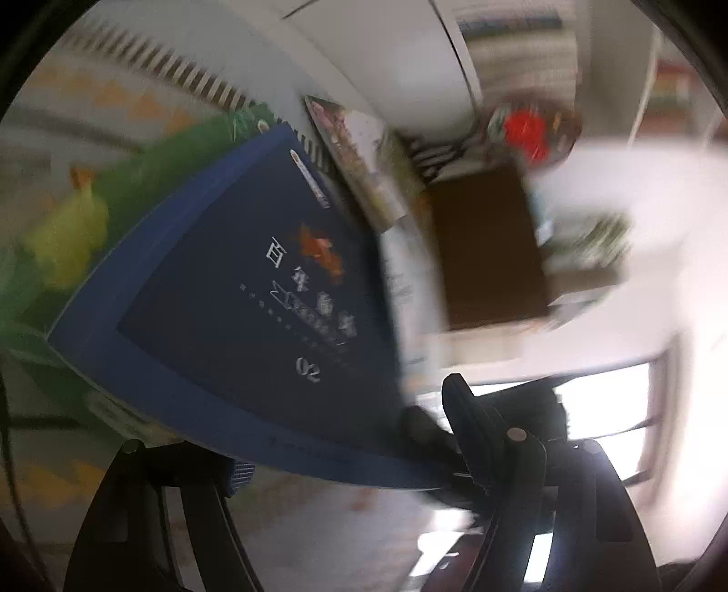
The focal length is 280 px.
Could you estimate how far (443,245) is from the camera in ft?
1.942

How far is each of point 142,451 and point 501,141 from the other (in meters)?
0.614

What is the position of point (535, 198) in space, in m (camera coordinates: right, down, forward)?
(0.465, -0.279, 0.605)

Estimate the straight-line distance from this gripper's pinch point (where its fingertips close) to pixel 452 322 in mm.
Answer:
475

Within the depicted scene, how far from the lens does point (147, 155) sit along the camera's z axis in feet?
0.284

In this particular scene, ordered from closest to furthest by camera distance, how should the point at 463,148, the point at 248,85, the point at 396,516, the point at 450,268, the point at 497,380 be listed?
1. the point at 248,85
2. the point at 396,516
3. the point at 463,148
4. the point at 450,268
5. the point at 497,380

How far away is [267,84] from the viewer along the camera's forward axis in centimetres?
16.5

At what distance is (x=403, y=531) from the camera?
10.64 inches

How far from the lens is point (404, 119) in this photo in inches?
16.86

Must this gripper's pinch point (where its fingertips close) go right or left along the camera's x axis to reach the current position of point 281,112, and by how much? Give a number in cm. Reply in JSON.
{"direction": "left", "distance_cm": 6.4}

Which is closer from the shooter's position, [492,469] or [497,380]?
[492,469]

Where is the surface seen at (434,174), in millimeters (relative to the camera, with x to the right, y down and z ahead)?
(156, -272, 535)

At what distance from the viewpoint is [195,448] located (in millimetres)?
66

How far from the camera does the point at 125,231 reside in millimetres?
80

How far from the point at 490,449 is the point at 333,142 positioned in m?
0.267

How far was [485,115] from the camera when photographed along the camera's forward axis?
380mm

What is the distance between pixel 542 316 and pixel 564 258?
1.987 ft

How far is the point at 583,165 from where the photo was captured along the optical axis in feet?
1.623

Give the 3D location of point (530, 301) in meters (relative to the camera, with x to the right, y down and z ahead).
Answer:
(0.337, -0.004, 0.484)

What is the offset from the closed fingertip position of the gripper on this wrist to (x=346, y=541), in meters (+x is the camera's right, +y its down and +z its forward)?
(-0.012, 0.170, 0.046)

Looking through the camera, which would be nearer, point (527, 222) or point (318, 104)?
point (318, 104)

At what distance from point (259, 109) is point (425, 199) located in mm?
445

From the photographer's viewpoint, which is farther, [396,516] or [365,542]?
[396,516]

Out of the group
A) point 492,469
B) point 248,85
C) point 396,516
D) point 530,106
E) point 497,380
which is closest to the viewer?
point 492,469

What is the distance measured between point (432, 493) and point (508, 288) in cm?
45.4

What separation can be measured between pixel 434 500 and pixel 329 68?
46.7 centimetres

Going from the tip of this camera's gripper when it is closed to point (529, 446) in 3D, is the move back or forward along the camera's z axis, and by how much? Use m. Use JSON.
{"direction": "back", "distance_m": 0.068}
